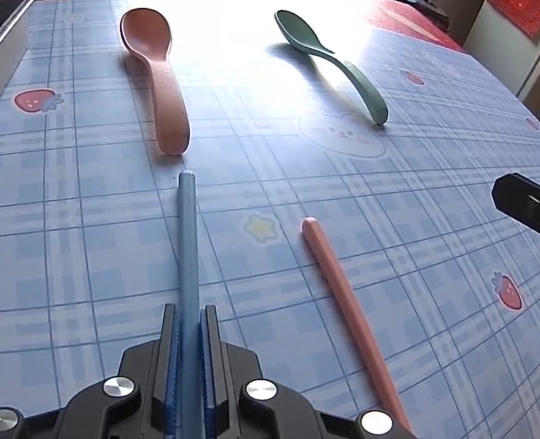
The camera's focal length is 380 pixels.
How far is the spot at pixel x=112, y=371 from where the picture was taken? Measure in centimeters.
10.9
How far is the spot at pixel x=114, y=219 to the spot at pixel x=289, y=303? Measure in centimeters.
8.0
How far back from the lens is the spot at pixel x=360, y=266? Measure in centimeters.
17.2
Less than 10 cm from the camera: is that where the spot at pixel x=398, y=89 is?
no
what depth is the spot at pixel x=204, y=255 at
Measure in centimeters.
14.9
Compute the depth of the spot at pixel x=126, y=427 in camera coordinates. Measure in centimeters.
6.4
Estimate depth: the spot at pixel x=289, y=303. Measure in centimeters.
14.8
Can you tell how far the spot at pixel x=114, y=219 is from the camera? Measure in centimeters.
14.6
